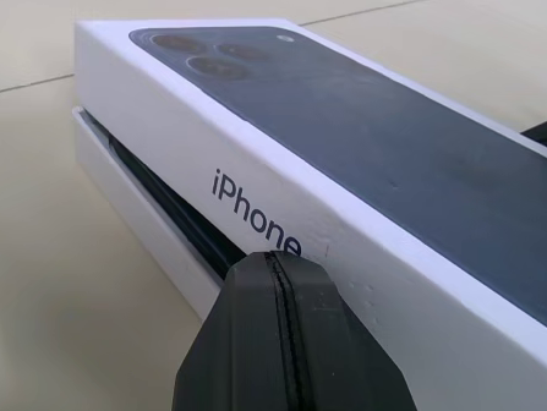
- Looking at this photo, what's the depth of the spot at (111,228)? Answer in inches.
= 5.8
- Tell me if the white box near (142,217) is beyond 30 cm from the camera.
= No.
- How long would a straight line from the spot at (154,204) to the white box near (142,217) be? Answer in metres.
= 0.009
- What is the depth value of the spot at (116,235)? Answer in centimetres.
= 14.6
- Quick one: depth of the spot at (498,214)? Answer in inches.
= 4.1
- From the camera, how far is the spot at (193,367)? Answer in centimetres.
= 6.7
